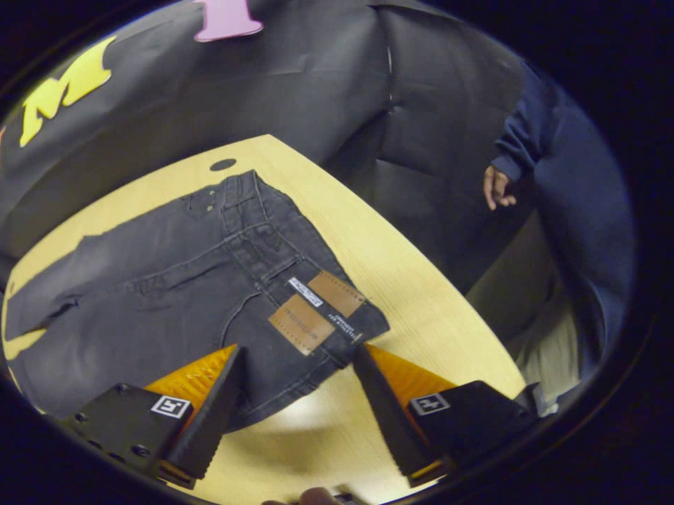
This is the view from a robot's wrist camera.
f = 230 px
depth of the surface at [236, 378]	11 centimeters
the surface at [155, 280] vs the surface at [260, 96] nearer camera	the surface at [155, 280]
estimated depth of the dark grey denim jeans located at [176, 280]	17 centimeters
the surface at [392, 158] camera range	66 centimeters
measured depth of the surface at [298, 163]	35 centimeters
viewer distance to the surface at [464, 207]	62 centimeters
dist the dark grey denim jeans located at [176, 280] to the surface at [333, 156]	57 centimeters
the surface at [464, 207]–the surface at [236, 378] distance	73 centimeters
